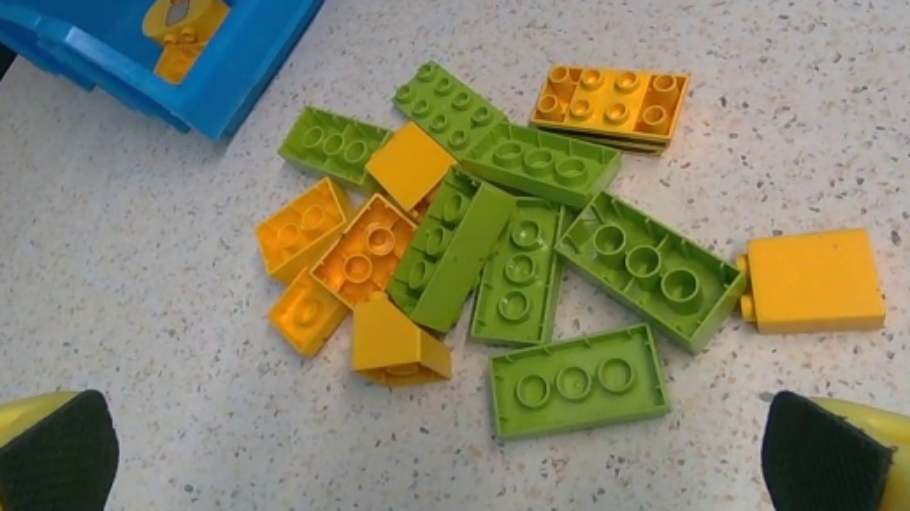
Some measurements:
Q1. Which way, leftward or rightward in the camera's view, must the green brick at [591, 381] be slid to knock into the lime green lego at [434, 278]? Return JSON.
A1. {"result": "leftward"}

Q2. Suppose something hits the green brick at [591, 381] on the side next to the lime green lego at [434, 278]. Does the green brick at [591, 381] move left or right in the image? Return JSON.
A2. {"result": "right"}

